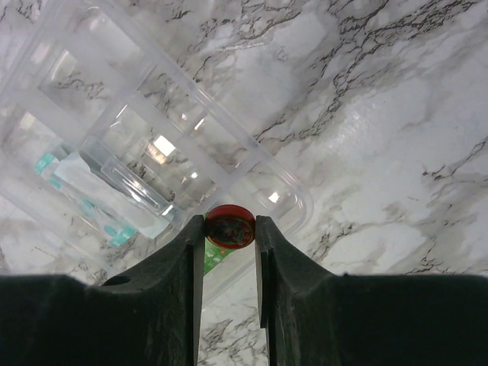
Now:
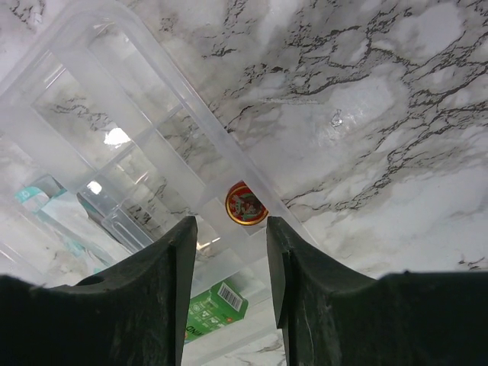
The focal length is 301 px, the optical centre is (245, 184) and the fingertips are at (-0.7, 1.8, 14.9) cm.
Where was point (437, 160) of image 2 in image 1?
[376, 77]
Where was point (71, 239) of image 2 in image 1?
[81, 199]
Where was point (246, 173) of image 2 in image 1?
[217, 116]
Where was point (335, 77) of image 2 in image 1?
[274, 19]
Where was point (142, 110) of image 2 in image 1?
[124, 76]
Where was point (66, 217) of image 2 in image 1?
[74, 176]
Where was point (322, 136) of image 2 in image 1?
[273, 73]
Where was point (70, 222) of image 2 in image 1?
[78, 180]
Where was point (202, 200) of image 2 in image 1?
[185, 147]
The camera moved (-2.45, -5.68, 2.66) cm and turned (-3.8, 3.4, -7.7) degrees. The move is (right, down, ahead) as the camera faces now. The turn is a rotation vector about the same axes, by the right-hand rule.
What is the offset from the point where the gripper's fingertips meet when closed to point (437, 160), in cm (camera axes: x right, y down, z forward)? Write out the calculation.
In image 1: (376, 77)
Lens distortion: small
Corrected for the turn = (376, 77) rotated by (3.8, -3.4, 7.7) degrees = (372, 75)
Shift in y = 75 - 160 = -85 px
Pixels from centre = 75 - 184 = -109 px
Depth = (focal length · move down - pixels from centre · move ahead) / shift = (301 · (-5.68) - (-109) · 2.66) / (-85) = (-1709.68 - (-289.94)) / (-85) = -1419.74 / (-85) = 16.7 cm
Right of the camera ≈ 10.8 cm
Down from the camera ≈ -1.3 cm
From the fingertips = (right, down, depth) - fingertips = (10.8, -1.3, 16.7) - (-0.7, 1.8, 14.9) = (11.5, -3.1, 1.8) cm
Between the fingers? no
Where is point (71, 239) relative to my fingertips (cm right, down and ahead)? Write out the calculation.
In image 1: (81, 199)
Lens distortion: small
Corrected for the turn = (81, 199) rotated by (3.8, -3.4, 7.7) degrees = (58, 155)
Shift in y = 155 - 239 = -84 px
Pixels from centre = 155 - 184 = -29 px
Depth = (focal length · move down - pixels from centre · move ahead) / shift = (301 · (-5.68) - (-29) · 2.66) / (-84) = (-1709.68 - (-77.14)) / (-84) = -1632.54 / (-84) = 19.4 cm
Right of the camera ≈ -11.4 cm
Down from the camera ≈ 3.6 cm
From the fingertips = (right, down, depth) - fingertips = (-11.4, 3.6, 19.4) - (-0.7, 1.8, 14.9) = (-10.7, 1.8, 4.5) cm
Between the fingers? no
